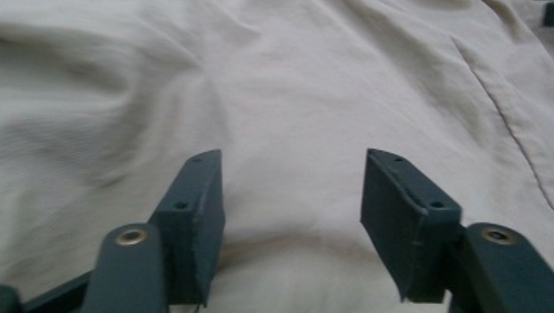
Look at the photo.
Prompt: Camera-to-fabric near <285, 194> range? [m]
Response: 0.154m

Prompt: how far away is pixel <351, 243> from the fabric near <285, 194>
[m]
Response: 0.037m

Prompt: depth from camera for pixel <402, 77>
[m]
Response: 0.237m

